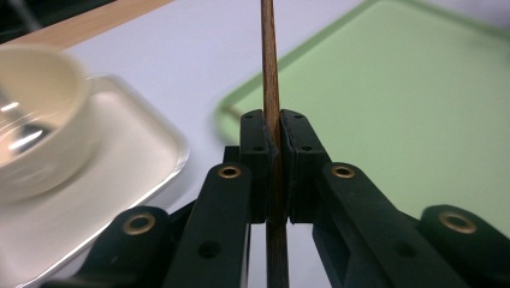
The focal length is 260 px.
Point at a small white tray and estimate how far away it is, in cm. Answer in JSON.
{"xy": [120, 180], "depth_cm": 20.8}
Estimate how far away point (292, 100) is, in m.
0.27
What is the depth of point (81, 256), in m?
0.17
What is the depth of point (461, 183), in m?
0.22
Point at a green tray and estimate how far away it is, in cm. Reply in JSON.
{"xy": [390, 90], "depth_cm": 28.5}
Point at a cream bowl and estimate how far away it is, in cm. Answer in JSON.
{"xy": [36, 114], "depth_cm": 22.7}
